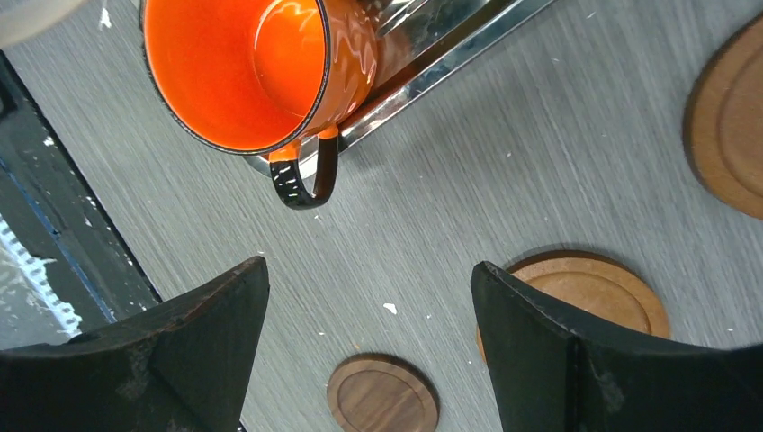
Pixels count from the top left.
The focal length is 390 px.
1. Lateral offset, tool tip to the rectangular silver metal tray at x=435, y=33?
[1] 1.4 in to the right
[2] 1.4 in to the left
[1] 1.4 in to the right
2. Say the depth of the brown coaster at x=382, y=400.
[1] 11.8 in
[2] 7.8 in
[1] 11.8 in
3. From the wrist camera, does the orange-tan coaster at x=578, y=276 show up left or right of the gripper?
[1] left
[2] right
[2] right
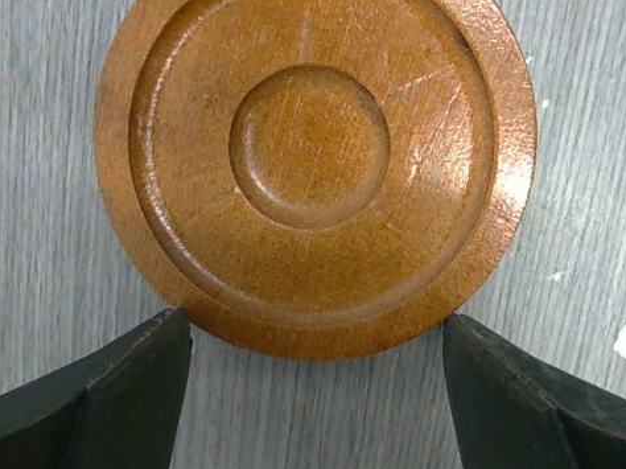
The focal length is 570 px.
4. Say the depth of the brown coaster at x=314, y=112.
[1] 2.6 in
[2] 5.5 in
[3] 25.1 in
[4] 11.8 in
[2] 5.5 in
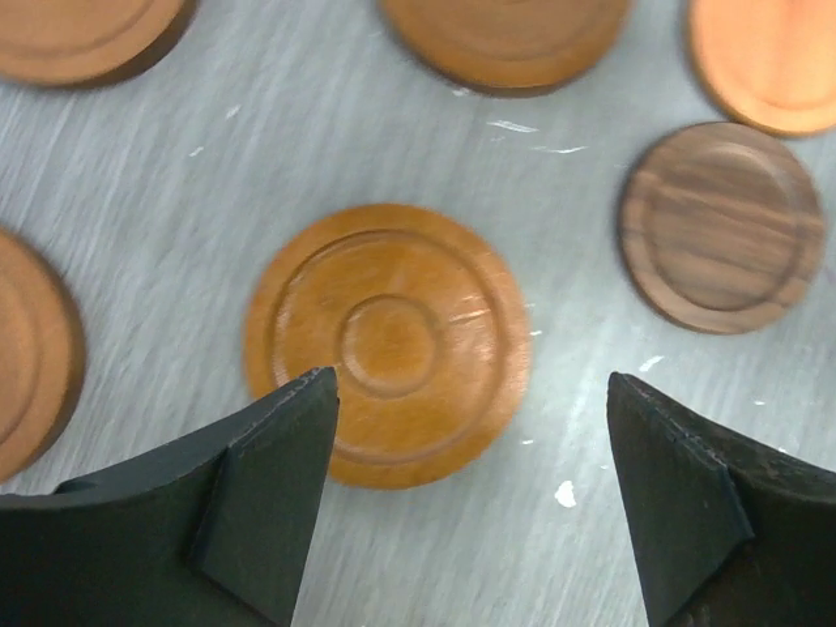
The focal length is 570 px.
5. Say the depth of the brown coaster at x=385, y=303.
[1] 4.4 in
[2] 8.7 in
[2] 8.7 in
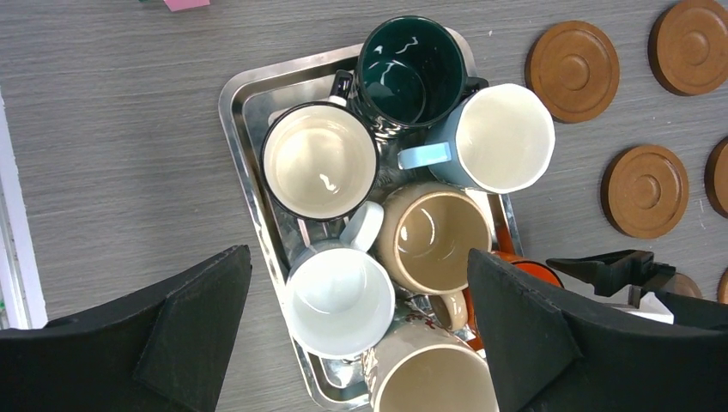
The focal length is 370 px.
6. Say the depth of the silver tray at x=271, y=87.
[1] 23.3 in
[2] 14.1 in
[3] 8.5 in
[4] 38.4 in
[2] 14.1 in
